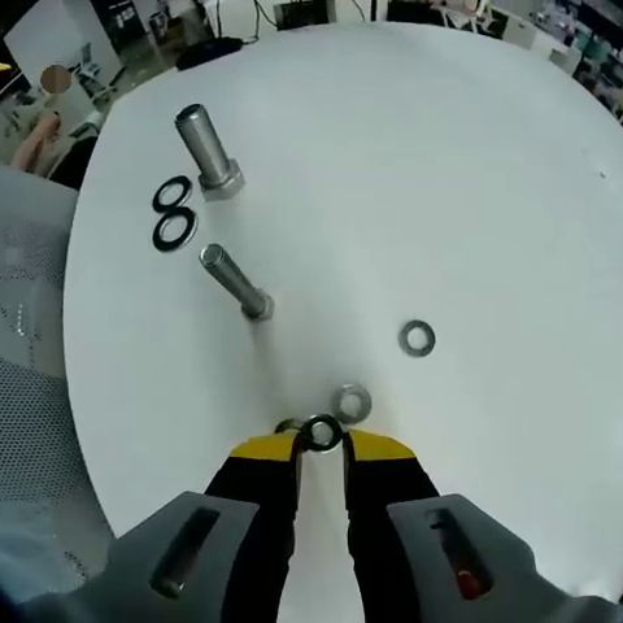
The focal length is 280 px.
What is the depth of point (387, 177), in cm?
16.2
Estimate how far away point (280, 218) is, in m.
0.16
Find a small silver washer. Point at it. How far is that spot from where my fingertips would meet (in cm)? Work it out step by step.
Where the fingertips would meet: at (334, 423), depth ≈ 12.8 cm
Small silver washer: at (357, 390), depth ≈ 12.7 cm
Forward = object depth - fingertip depth = 12.7 - 12.8 = -0.1 cm
Right of the fingertips ≈ 1.1 cm
Down from the fingertips ≈ -1.8 cm
Distance = √(forward² + right² + down²) = √((-0.1)² + 1.1² + (-1.8)²) = 2.1 cm
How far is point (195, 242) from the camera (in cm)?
16.0
